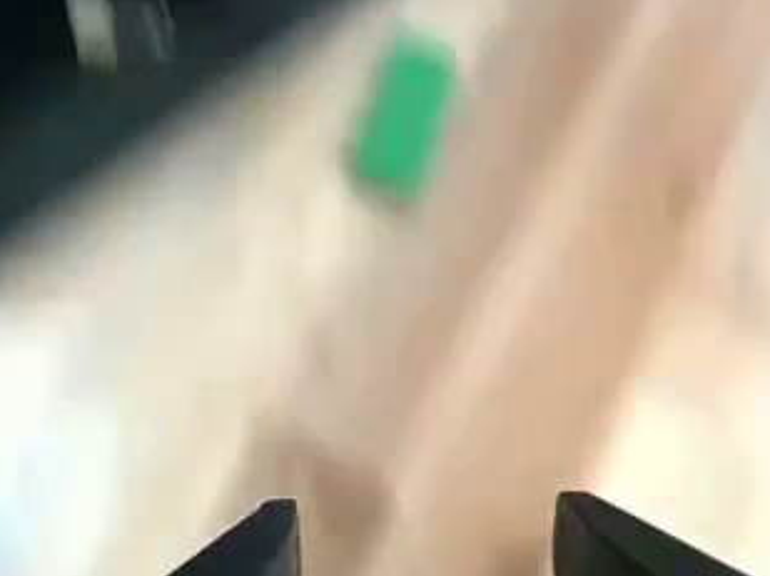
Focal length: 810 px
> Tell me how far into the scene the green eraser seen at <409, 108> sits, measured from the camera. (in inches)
8.5
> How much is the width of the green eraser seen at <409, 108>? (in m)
0.022
